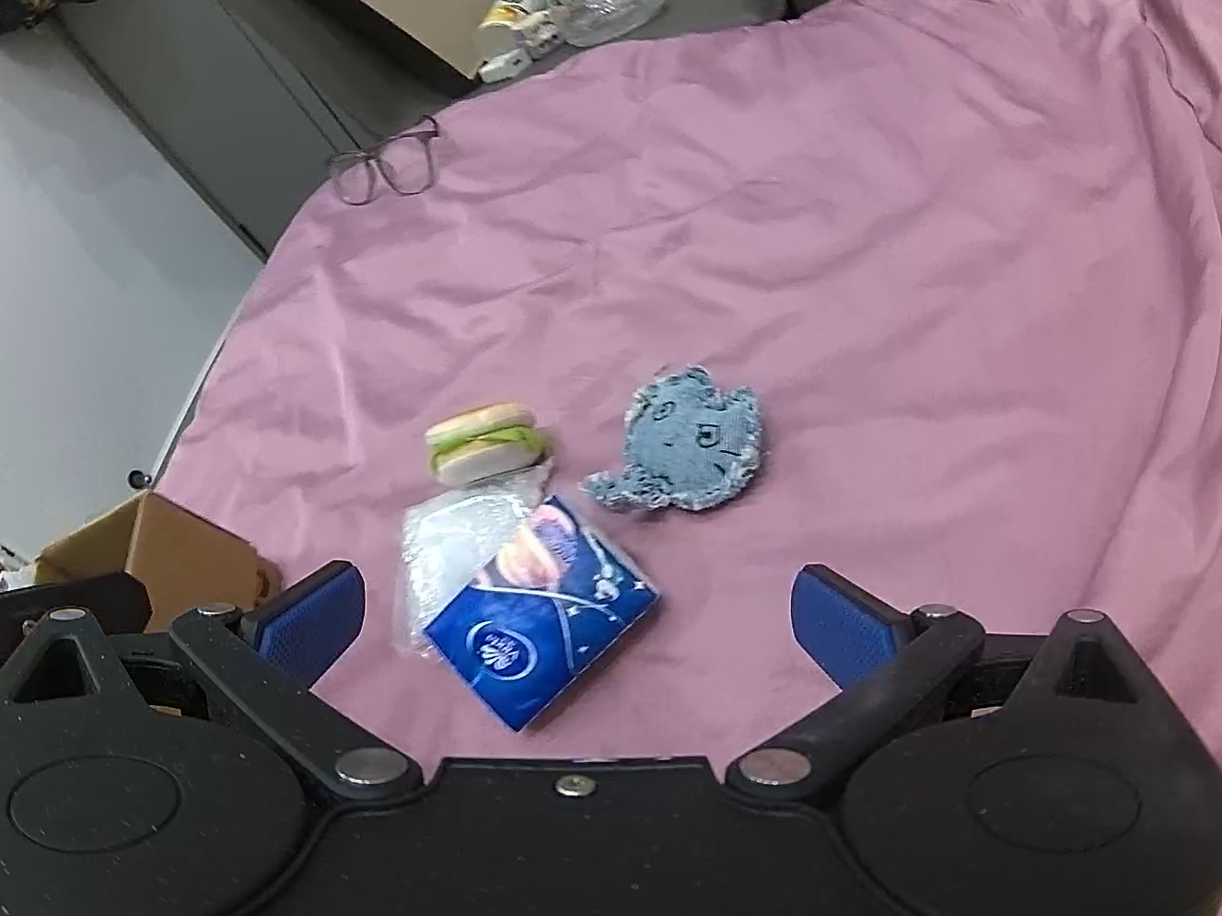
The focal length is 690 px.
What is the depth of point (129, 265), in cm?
130.8
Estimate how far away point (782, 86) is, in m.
0.378
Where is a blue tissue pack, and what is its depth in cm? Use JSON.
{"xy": [537, 616], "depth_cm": 22.8}
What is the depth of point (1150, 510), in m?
0.146
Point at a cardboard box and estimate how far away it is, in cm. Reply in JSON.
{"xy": [189, 562], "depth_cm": 29.4}
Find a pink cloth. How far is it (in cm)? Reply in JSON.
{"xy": [977, 234], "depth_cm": 25.7}
